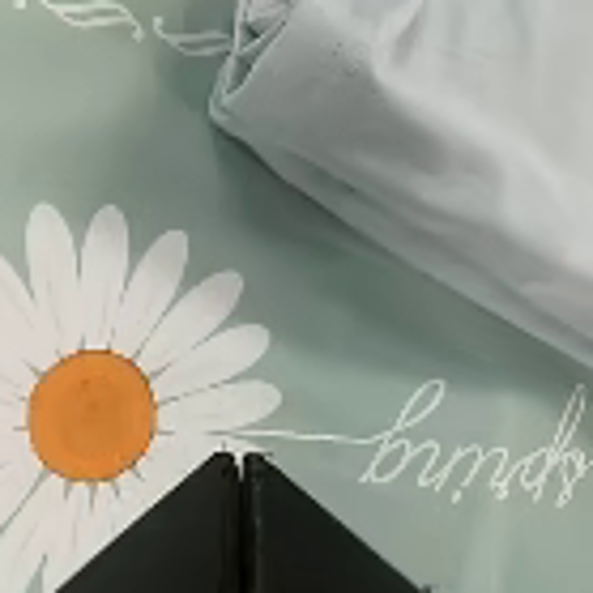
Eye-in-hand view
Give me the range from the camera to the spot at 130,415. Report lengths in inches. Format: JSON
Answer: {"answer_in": 11.5}
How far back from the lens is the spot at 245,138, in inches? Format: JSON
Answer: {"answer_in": 12.3}
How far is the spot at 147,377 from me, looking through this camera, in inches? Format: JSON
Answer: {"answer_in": 11.6}
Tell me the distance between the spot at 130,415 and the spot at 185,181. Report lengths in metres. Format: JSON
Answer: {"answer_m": 0.071}
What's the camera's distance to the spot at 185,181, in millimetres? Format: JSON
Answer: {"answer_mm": 303}
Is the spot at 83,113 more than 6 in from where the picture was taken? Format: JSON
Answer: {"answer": true}
